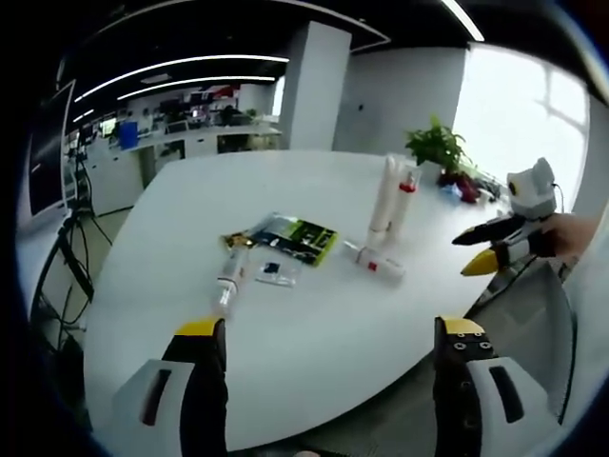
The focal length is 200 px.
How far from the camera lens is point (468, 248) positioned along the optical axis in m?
0.459

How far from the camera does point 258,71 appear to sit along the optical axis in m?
3.872

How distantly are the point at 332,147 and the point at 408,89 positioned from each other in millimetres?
1855

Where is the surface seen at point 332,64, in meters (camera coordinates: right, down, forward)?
(0.112, -2.392, 2.074)

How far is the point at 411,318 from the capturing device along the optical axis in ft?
0.857

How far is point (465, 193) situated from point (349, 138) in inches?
111.59

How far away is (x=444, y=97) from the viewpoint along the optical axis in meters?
1.744

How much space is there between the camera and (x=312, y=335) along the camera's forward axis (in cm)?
22.5

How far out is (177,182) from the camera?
560 mm

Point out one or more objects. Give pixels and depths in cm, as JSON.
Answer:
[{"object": "white table", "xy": [314, 325], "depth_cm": 23.8}, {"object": "slim tube", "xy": [231, 276], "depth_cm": 24.7}, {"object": "potted plant", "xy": [438, 143], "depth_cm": 86.3}, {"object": "green-and-black packet", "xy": [297, 239], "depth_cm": 38.1}, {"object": "small bottle", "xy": [373, 262], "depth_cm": 32.6}, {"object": "tall white tube", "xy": [383, 195], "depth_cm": 35.0}]

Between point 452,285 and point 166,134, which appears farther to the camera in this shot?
point 166,134

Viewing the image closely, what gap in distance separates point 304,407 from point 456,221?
714 millimetres

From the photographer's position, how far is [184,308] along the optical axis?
0.695 feet

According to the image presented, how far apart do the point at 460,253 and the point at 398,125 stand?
2.669m

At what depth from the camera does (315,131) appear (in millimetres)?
2682

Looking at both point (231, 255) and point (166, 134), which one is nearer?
point (231, 255)

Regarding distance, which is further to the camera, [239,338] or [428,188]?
[428,188]

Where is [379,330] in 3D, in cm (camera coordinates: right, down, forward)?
(7.3, 12.8, 24.0)
